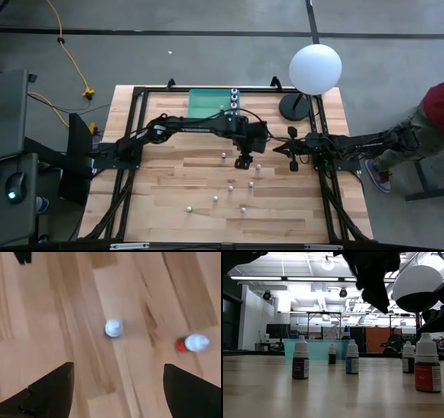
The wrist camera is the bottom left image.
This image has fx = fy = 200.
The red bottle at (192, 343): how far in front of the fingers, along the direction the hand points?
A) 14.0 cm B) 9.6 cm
B

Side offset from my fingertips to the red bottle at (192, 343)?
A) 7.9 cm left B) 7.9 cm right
B

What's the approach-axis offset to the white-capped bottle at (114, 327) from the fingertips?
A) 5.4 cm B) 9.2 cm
B

